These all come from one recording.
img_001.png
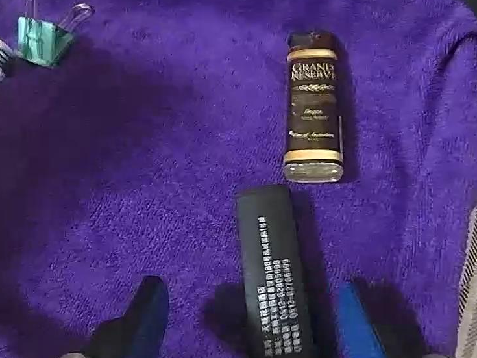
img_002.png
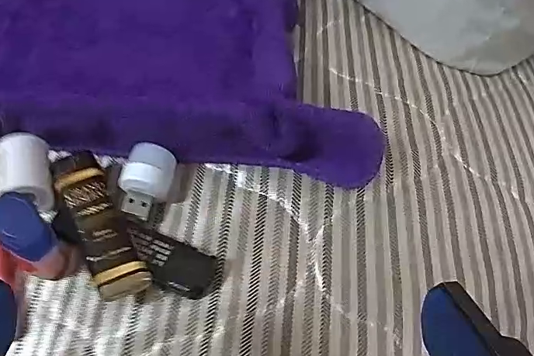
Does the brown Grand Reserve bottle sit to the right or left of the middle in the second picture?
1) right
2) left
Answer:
2) left
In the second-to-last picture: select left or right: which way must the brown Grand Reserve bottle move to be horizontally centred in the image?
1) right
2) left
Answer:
2) left
